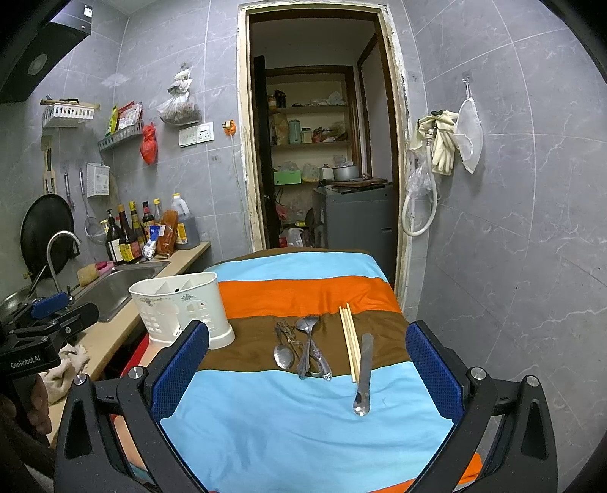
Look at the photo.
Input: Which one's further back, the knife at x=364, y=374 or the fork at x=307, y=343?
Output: fork
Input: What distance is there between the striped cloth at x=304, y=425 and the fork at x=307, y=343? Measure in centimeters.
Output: 15.1
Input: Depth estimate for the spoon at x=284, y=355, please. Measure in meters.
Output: 0.341
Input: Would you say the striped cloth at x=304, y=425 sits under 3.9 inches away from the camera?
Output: no
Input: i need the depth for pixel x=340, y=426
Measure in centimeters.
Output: 22.4
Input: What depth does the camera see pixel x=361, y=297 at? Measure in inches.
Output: 20.3
